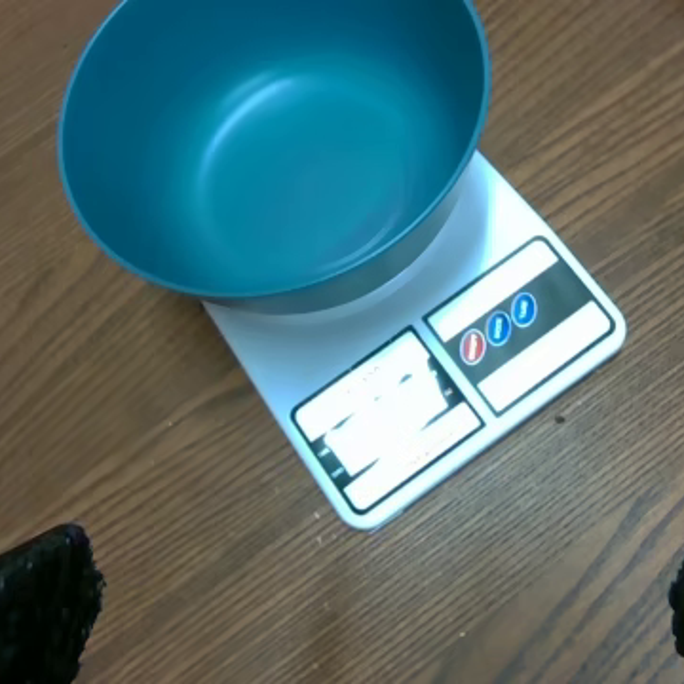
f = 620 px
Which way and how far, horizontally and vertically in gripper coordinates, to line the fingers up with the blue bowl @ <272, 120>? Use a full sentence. It's 6.2 centimeters left and 3.7 centimeters up in the gripper's frame.
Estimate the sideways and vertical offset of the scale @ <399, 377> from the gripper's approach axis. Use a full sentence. It's 0.1 centimeters right and 6.2 centimeters down in the gripper's frame.
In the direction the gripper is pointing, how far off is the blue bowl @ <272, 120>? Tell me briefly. 24.8 centimeters in the pointing direction.
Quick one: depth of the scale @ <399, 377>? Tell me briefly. About 27.5 centimeters.
